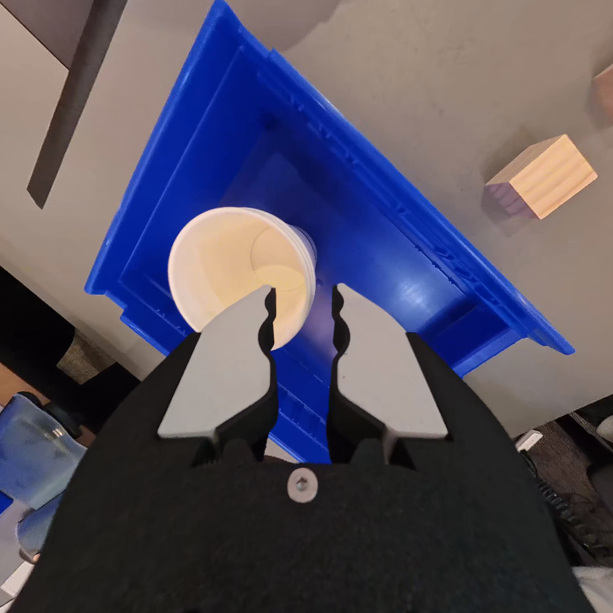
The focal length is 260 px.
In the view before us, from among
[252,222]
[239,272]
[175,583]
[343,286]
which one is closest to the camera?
[175,583]

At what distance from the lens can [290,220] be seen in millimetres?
257

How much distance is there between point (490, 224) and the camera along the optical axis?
0.230m

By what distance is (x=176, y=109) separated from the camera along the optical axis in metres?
0.151

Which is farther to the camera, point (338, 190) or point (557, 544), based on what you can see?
point (338, 190)

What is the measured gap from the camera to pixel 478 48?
19.1 cm

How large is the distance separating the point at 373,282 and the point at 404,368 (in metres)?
0.195

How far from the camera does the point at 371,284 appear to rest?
266mm

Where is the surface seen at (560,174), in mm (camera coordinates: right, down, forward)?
(176, -92, 179)

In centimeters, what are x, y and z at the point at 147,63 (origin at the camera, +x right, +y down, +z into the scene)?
(-14.3, -21.9, 23.2)

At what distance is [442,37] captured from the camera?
7.57 inches

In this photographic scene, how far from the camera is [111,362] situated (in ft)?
4.620

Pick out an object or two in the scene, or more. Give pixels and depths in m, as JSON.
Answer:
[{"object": "blue bin", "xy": [381, 232], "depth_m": 0.247}, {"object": "wooden cube", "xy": [544, 176], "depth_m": 0.181}]

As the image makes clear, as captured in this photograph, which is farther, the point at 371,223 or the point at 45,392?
the point at 45,392

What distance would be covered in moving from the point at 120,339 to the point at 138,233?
22.2 centimetres

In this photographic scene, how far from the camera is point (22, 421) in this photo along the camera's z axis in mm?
265

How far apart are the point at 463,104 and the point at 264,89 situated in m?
0.156

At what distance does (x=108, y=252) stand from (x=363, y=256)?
21.5 centimetres
